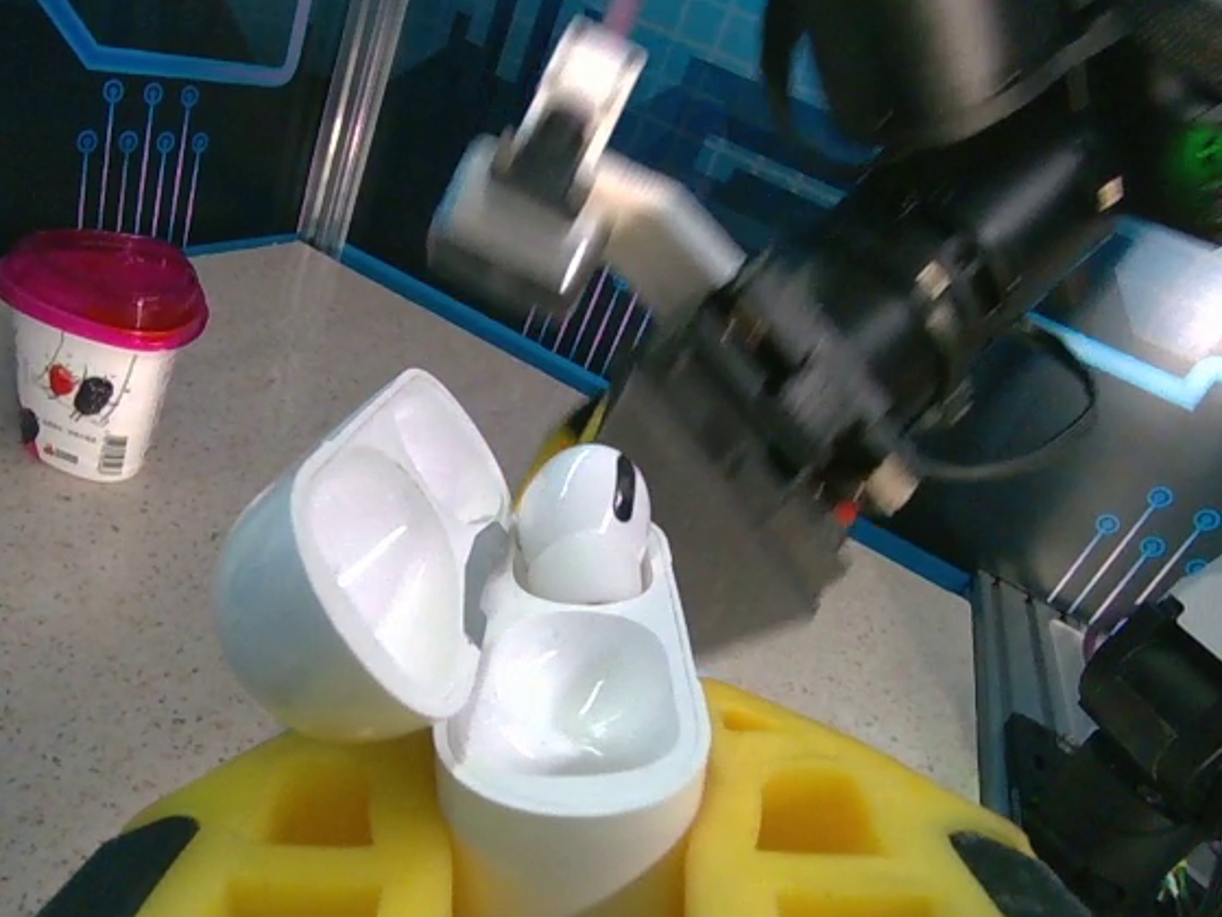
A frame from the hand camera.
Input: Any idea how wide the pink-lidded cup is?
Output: Approx. 9.2 cm.
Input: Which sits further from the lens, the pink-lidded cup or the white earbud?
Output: The pink-lidded cup.
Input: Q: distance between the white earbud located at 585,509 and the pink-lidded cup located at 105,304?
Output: Approx. 38.4 cm.
